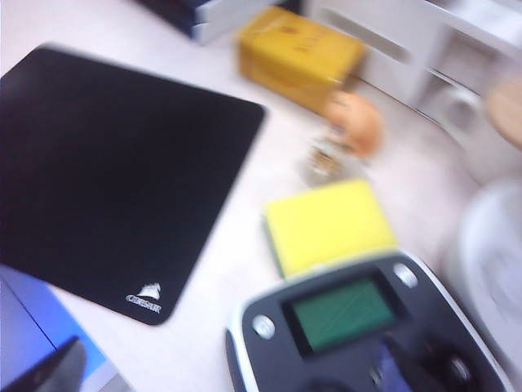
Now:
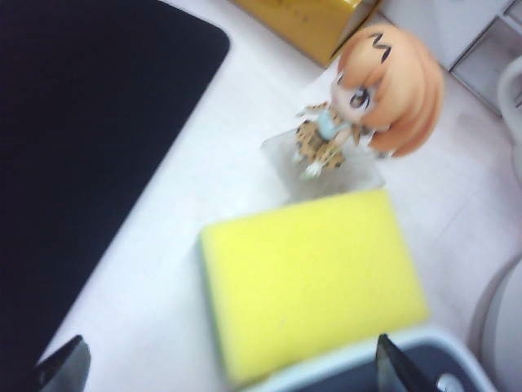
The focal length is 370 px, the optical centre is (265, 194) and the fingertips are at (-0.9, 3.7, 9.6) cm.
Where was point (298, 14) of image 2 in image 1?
[303, 89]
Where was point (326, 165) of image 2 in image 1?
[329, 169]
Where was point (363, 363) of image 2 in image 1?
[356, 260]
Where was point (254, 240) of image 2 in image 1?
[291, 207]
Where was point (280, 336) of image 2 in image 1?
[311, 252]
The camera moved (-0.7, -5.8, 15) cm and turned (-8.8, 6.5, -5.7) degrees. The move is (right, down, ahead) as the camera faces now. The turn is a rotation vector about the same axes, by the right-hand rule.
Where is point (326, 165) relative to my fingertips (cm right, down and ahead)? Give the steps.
Same point in image 1: (329, 169)
Lens distortion: small
Without the rotation = (329, 169) rotated by (8.8, -6.5, 5.7) degrees = (292, 116)
Disparity in y = 116 - 165 = -49 px
Pixels from centre = 116 - 194 = -78 px
Depth = (focal length × move down - pixels from centre × move ahead) / disparity = (370 × (-5.8) - (-78) × 15) / (-49) = (-2146 - (-1170)) / (-49) = -976 / (-49) = 19.9 cm
Right of the camera = (x - centre x) × depth / focal length = (326 - 265) × 19.9 / 370 = 3.3 cm
Down from the camera = (y - centre y) × depth / focal length = (165 - 194) × 19.9 / 370 = -1.6 cm
From the fingertips = (right, down, depth) - fingertips = (3.3, -1.6, 19.9) - (-0.9, 3.7, 9.6) = (4.2, -5.3, 10.3) cm
Between the fingers? no
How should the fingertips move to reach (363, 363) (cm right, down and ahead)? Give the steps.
Same point in image 1: (356, 260)
Lens distortion: small
Without the rotation = (356, 260) rotated by (8.8, -6.5, 5.7) degrees = (307, 208)
Disparity in y = 208 - 363 = -155 px
Pixels from centre = 208 - 194 = 14 px
Depth = (focal length × move down - pixels from centre × move ahead) / disparity = (370 × (-5.8) - 14 × 15) / (-155) = (-2146 - 210) / (-155) = -2356 / (-155) = 15.2 cm
Right of the camera = (x - centre x) × depth / focal length = (363 - 265) × 15.2 / 370 = 4.0 cm
Down from the camera = (y - centre y) × depth / focal length = (363 - 194) × 15.2 / 370 = 6.9 cm
From the fingertips = (right, down, depth) - fingertips = (4.0, 6.9, 15.2) - (-0.9, 3.7, 9.6) = (4.9, 3.2, 5.6) cm
Between the fingers? no
